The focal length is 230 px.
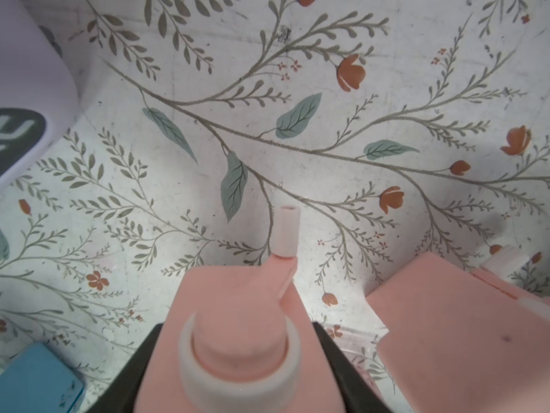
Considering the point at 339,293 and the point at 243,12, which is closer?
the point at 243,12

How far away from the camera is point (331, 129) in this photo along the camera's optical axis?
0.14m

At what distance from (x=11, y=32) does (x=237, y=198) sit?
11.3cm

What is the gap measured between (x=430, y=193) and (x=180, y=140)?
0.15 meters

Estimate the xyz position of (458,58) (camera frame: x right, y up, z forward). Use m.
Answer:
(0.095, 0.073, 0.136)

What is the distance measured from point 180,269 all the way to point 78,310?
0.08m

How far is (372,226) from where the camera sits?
6.18 inches

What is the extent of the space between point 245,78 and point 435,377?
16.0 centimetres

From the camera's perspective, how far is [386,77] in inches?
5.29

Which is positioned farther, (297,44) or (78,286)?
(78,286)

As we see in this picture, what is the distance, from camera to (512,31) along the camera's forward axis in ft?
0.45

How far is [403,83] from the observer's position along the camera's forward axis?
0.447 feet

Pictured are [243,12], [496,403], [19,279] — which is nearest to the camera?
[496,403]

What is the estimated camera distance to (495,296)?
116 millimetres

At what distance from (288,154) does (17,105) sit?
12.4 centimetres

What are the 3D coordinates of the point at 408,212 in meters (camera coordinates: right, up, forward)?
(0.082, -0.003, 0.157)

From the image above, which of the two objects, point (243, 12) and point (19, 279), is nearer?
point (243, 12)

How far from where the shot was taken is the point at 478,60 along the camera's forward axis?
0.452ft

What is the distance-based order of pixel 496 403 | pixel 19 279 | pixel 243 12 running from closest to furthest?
pixel 496 403
pixel 243 12
pixel 19 279

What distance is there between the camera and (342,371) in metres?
0.07

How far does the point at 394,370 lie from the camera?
0.12m

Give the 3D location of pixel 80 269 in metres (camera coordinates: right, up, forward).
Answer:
(-0.135, -0.041, 0.143)

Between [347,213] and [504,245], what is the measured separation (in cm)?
10.3
